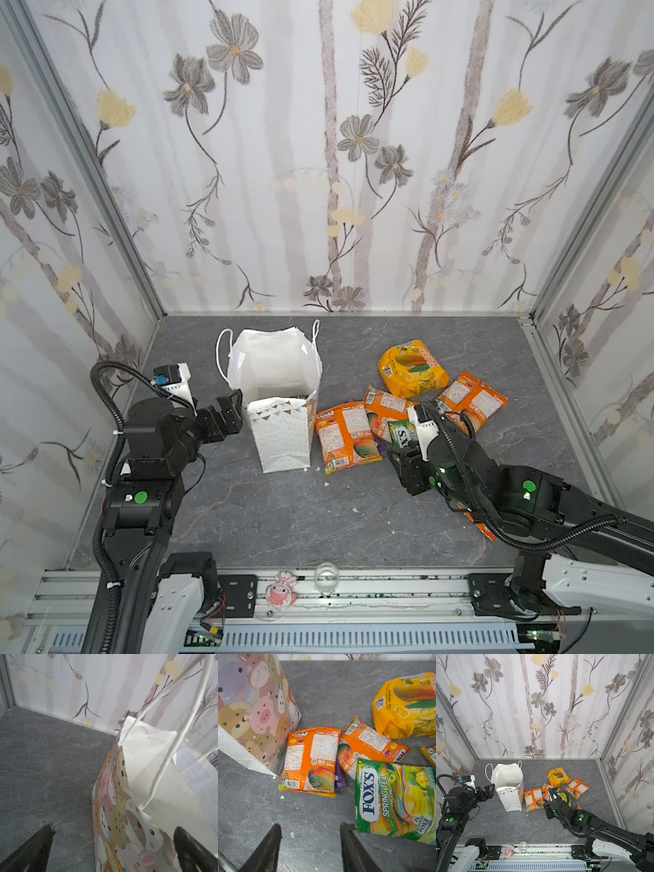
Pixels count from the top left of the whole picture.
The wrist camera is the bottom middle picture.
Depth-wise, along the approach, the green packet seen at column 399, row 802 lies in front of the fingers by 11 centimetres.
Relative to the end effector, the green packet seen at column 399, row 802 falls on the right.
